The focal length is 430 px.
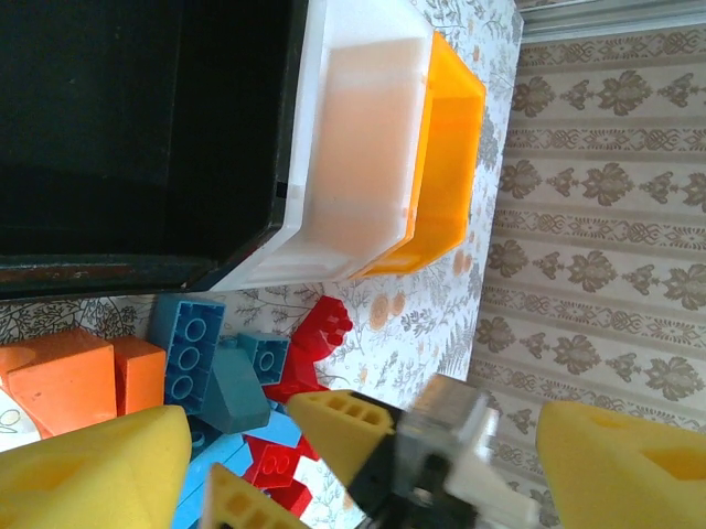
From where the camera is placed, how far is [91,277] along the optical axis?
0.544 feet

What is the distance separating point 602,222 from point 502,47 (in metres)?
0.311

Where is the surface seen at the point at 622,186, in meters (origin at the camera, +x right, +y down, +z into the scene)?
(0.413, -0.122, 0.661)

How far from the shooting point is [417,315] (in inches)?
20.93

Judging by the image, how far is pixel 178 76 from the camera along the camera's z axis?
21.9cm

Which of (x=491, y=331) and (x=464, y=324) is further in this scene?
(x=491, y=331)

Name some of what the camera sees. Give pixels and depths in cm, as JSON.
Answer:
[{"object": "black bin", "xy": [132, 121], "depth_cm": 20.5}, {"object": "white bin", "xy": [359, 143], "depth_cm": 30.4}]

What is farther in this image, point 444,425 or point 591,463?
point 444,425

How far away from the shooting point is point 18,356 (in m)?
0.165

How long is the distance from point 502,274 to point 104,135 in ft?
2.258

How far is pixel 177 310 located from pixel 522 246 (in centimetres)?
65.4

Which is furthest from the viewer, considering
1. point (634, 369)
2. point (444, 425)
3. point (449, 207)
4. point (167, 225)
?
point (634, 369)

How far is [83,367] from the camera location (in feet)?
0.580

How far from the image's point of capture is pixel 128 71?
20.0 centimetres

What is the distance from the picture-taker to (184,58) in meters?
0.216

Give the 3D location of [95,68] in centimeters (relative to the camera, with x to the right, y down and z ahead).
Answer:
(-11.6, -8.7, 18.8)

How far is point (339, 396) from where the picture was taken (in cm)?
25.6

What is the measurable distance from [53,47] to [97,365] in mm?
133
